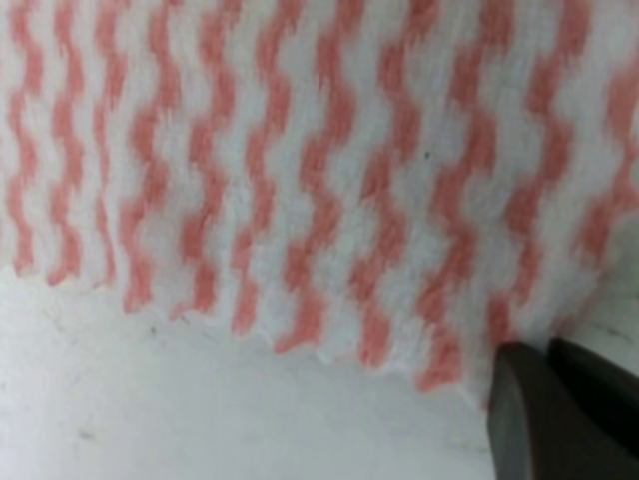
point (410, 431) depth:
132 mm
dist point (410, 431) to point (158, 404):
63 mm
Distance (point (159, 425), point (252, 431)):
25 mm
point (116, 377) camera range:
154 mm
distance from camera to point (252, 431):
145 mm
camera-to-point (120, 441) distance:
158 mm
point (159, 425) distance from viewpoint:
153 mm
